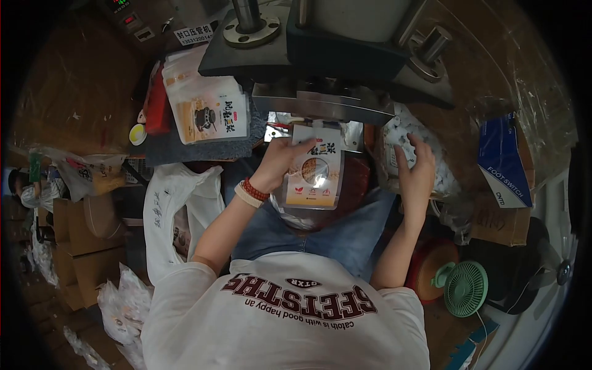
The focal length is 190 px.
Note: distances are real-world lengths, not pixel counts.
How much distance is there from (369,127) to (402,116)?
0.279 feet

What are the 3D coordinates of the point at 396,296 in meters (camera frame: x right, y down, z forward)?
(0.191, 0.197, 0.278)

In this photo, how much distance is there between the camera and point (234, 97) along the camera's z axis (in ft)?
1.173

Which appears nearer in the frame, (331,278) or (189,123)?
(331,278)

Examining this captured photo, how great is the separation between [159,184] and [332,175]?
44.6cm

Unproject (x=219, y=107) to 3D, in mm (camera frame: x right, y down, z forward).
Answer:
(-164, -183, 364)

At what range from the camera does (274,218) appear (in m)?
0.561

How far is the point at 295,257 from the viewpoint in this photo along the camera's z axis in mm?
372

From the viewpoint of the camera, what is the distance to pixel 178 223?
1.849 feet

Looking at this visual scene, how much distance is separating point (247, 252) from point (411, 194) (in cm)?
43.6

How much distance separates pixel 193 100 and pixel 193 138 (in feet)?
0.295

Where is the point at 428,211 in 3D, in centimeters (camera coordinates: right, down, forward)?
(69.9, 10.3, 80.4)

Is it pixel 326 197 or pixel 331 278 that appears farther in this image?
pixel 326 197

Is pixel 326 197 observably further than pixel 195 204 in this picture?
No

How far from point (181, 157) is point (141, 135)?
16.7 centimetres

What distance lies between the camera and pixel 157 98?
33.9 centimetres

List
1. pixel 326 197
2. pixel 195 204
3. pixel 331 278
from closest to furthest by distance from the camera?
pixel 331 278 < pixel 326 197 < pixel 195 204

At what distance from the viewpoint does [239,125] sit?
385 mm

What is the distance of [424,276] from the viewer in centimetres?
62.8

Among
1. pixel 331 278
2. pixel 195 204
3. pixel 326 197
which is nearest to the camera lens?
pixel 331 278

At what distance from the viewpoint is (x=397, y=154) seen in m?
0.290

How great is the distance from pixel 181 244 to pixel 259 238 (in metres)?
0.367

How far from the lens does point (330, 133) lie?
1.112ft
